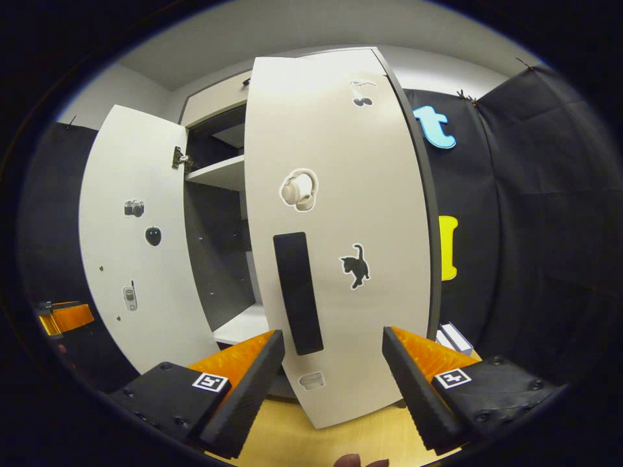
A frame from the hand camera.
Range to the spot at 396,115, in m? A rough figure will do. 0.29m.
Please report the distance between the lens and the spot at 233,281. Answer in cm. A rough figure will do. 58cm.
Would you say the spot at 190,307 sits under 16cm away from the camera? No.
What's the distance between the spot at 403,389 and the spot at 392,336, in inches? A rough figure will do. 2in.
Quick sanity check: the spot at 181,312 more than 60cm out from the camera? No.
